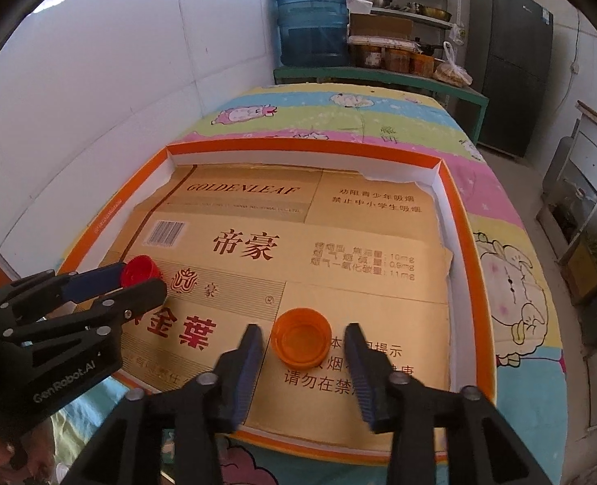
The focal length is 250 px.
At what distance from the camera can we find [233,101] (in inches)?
19.57

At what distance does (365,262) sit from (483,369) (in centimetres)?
9.9

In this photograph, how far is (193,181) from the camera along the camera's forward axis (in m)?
0.248

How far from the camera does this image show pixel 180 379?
0.377 feet

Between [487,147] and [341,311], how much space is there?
222.2cm

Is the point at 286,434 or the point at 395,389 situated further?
the point at 286,434

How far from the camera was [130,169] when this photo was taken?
307 millimetres

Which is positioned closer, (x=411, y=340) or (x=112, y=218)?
(x=411, y=340)

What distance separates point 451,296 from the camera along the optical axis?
0.138 metres

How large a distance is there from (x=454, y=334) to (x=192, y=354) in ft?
0.511

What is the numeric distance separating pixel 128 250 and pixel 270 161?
16.2 centimetres

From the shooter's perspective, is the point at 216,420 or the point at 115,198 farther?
the point at 115,198

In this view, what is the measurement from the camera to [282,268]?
0.159m

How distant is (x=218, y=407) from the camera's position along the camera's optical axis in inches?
2.56

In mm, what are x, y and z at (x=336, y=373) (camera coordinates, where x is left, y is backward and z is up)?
(-20, -116, -67)

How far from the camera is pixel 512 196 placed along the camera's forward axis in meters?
1.080

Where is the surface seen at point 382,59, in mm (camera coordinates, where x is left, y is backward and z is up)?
(-308, -730, 711)

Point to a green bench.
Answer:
(381, 81)

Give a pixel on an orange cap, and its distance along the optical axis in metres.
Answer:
[302,338], 0.123 metres

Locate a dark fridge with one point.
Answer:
(511, 63)

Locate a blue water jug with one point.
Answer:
(312, 20)
